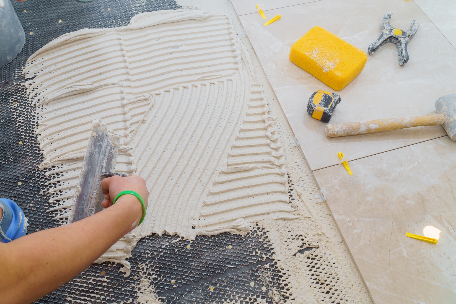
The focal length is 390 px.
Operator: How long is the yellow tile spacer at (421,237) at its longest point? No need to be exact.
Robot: 7 cm
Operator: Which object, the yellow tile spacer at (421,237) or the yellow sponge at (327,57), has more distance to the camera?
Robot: The yellow sponge
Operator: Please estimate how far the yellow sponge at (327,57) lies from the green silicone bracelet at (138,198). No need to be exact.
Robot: 70 cm
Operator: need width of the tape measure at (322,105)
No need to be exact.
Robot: 8 cm
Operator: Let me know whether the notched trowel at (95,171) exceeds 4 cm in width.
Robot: Yep
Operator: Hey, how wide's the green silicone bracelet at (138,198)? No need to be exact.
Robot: 6 cm
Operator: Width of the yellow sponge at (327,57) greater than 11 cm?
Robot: Yep
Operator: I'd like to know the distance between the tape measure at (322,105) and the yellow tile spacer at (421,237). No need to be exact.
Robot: 40 cm
